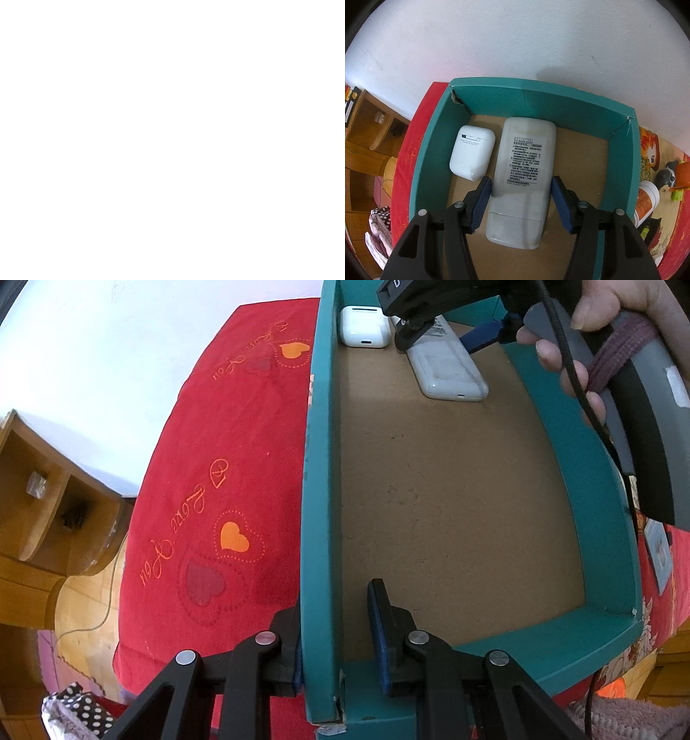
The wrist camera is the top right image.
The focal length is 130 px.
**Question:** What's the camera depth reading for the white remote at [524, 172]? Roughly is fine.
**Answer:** It's roughly 4 inches from the lens.

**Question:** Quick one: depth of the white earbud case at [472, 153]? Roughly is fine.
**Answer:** 4 inches.

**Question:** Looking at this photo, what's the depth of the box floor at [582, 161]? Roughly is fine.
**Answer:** Looks like 5 inches.

